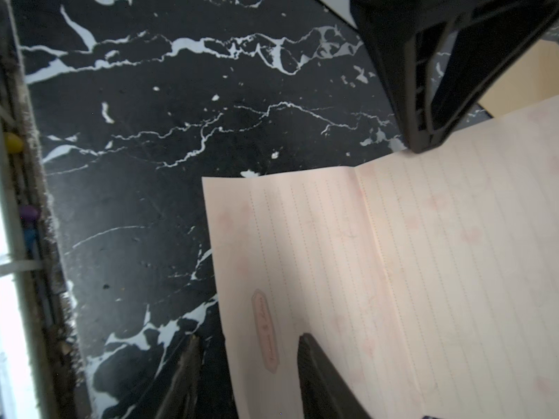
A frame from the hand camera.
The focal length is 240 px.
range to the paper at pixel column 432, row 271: 14 cm
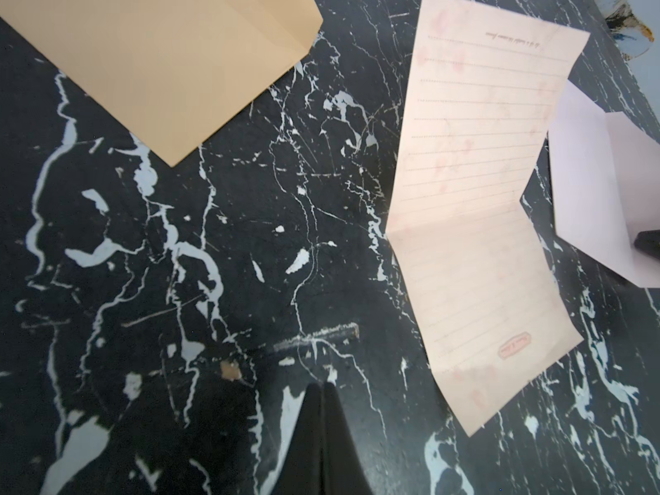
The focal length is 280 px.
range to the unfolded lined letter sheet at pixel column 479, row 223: 19 cm
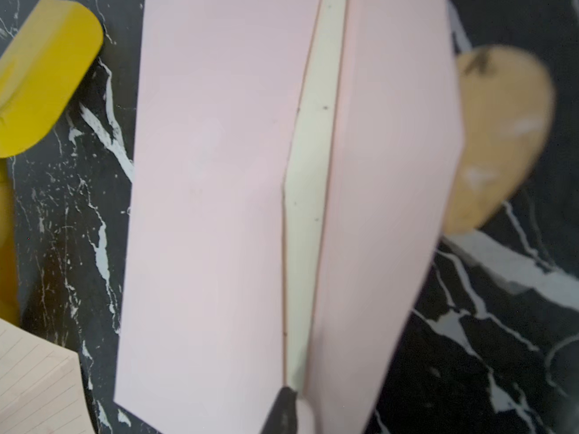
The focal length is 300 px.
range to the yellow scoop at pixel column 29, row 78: 17 cm
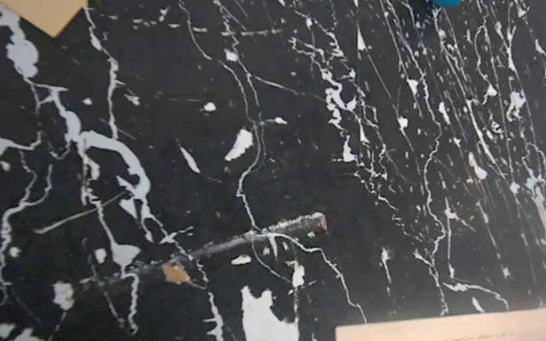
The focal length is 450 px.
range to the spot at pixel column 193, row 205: 17 cm
